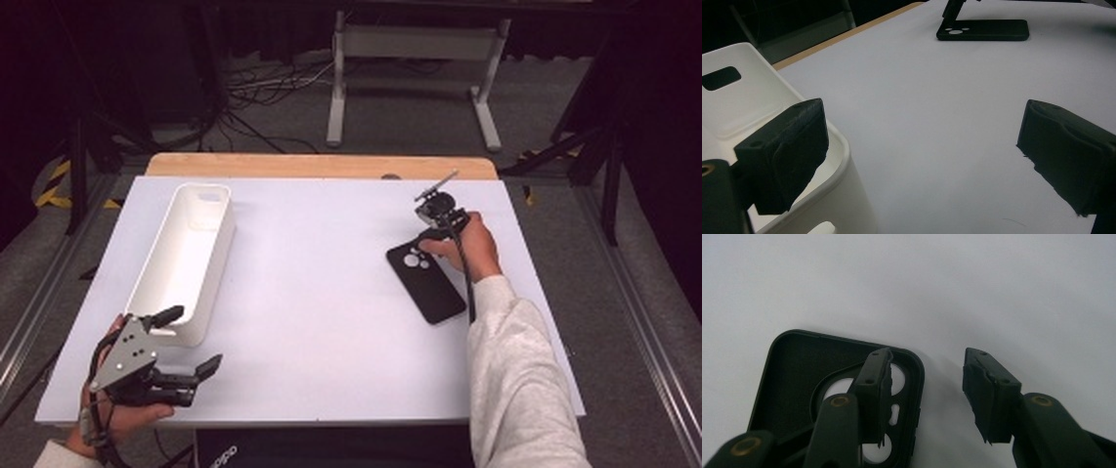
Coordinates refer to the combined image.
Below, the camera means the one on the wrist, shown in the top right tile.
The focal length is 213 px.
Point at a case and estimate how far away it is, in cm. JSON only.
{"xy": [985, 30], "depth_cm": 41.0}
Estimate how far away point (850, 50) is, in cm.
44.5
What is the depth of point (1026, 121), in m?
0.084
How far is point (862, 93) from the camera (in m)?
0.317
